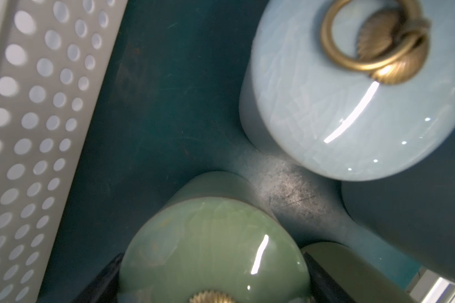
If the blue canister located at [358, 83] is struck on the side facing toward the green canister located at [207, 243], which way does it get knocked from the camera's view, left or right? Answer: right
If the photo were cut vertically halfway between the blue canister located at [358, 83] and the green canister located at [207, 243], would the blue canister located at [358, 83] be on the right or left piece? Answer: right
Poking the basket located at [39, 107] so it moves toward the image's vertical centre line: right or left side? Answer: left
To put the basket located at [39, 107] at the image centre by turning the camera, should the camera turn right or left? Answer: left
